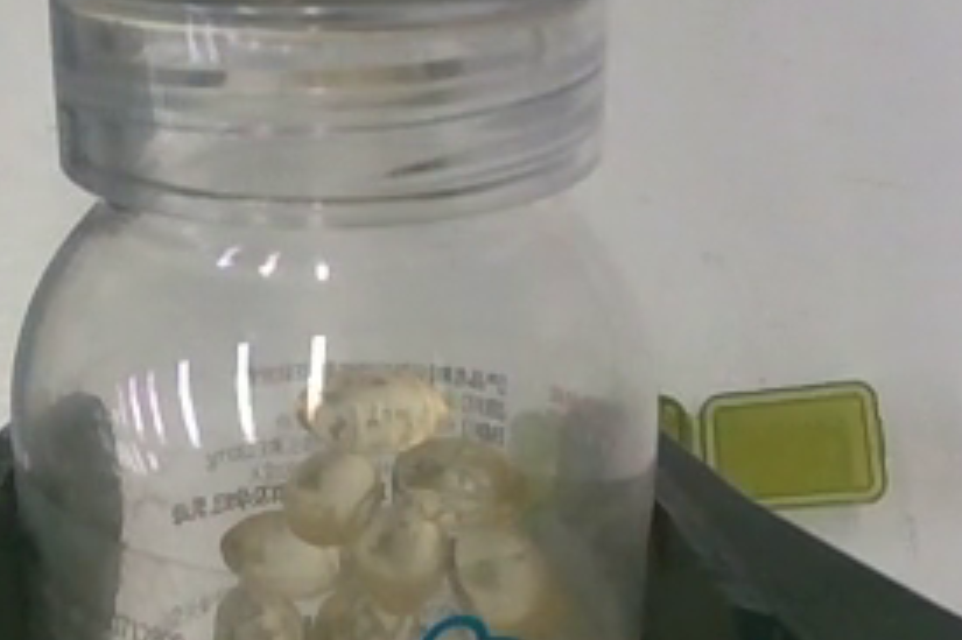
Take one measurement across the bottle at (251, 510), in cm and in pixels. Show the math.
Actual size ≈ 4.7 cm
Endpoints: (26, 510), (648, 510)
Size in pixels = 648 - 26 = 622 px
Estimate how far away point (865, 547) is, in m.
0.330
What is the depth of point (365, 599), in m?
0.087
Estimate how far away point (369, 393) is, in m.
0.084
